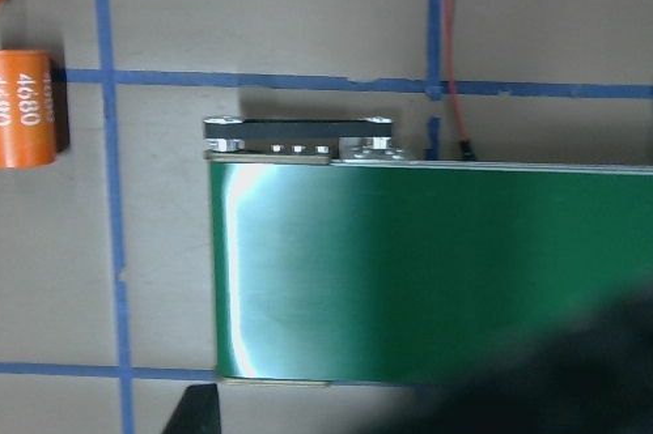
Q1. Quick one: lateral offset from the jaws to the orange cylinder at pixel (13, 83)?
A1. Looks like 24.1 centimetres left.

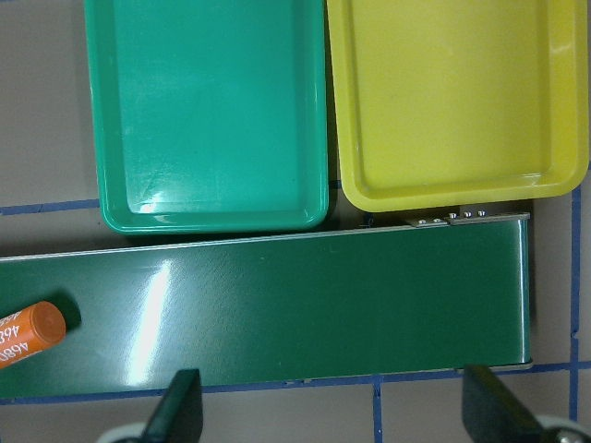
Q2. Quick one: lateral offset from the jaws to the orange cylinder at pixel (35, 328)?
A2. Looks like 27.0 centimetres left.

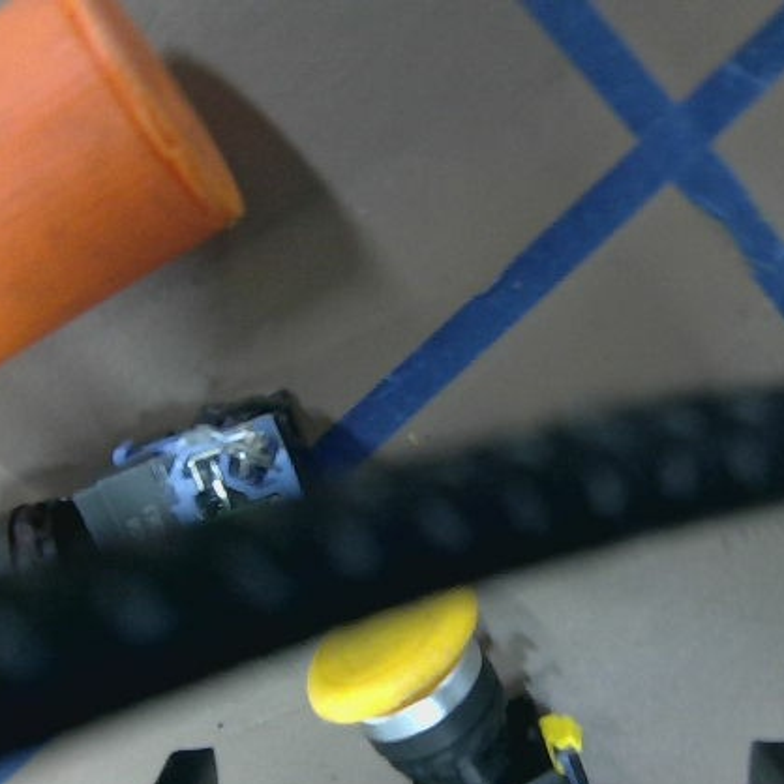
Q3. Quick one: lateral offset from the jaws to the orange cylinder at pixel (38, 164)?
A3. Looks like 6.6 centimetres left.

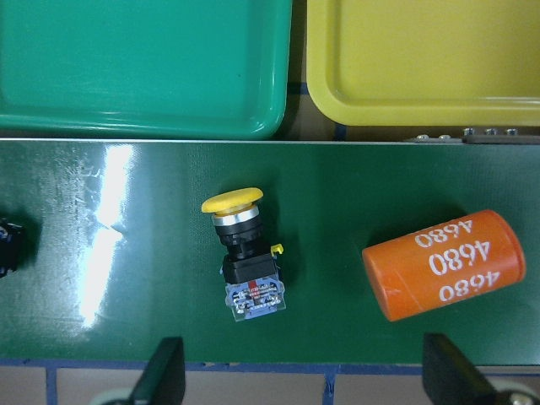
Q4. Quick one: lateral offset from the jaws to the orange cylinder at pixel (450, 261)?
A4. Looks like 8.8 centimetres right.

